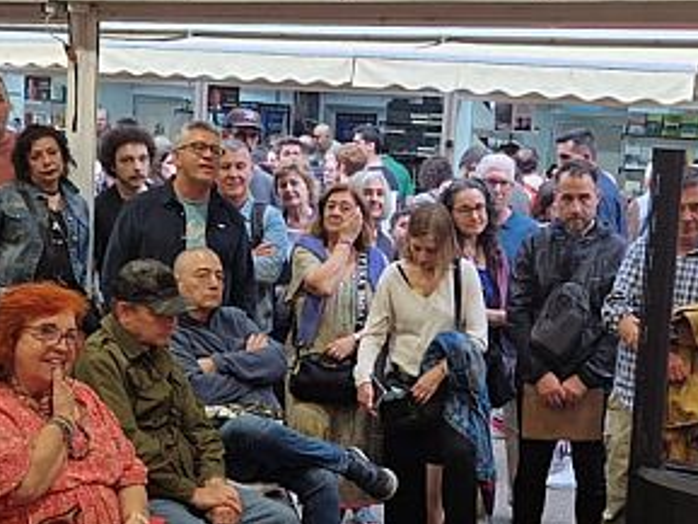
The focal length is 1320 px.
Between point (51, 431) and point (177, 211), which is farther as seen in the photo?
point (177, 211)

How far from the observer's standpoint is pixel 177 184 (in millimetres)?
4569

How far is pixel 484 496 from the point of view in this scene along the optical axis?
479 centimetres

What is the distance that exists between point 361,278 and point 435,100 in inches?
49.9

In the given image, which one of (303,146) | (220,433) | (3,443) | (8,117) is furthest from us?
(303,146)

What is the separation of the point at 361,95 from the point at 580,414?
195cm

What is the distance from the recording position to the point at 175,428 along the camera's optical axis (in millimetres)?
3657

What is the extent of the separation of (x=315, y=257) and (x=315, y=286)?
139 mm

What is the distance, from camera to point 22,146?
4703 millimetres

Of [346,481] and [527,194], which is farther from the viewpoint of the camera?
[527,194]

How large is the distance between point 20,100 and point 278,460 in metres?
2.08

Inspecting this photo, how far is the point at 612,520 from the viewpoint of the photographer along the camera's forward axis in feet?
14.4

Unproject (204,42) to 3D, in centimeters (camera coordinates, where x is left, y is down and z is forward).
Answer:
(61, -93, 560)

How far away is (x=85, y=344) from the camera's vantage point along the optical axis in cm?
366

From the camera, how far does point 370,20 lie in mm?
4634

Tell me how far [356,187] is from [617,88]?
1.11m

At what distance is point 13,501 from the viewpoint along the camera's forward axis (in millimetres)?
3035

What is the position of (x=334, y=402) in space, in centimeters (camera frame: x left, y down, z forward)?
(5, 48, 450)

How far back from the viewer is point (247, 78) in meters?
5.84

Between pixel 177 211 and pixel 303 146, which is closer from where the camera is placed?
pixel 177 211

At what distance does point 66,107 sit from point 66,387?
2.22m

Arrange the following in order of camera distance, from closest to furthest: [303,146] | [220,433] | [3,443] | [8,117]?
[3,443], [220,433], [8,117], [303,146]

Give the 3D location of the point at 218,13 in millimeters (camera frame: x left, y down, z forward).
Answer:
(481, -917, 4892)
